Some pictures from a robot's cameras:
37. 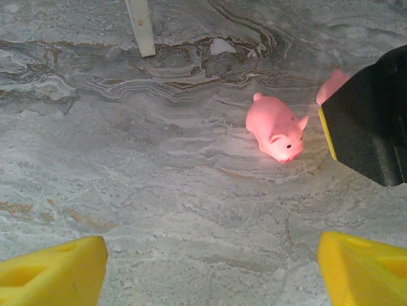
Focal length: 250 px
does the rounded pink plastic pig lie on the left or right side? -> right
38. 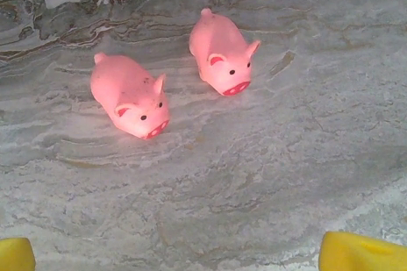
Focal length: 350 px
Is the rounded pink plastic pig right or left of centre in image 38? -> left
